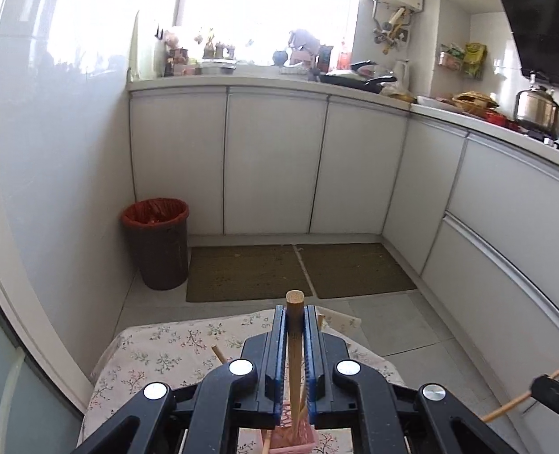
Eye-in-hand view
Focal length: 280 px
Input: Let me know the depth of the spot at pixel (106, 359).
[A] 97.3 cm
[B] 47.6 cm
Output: B
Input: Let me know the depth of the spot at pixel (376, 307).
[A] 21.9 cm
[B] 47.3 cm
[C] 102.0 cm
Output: C
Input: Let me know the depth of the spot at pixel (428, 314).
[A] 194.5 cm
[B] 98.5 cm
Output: B
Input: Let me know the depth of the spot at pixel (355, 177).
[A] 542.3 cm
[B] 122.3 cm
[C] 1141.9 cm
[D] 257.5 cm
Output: B
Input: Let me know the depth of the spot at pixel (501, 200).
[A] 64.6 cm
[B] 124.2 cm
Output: A
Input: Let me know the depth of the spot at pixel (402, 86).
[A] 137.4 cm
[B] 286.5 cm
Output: A
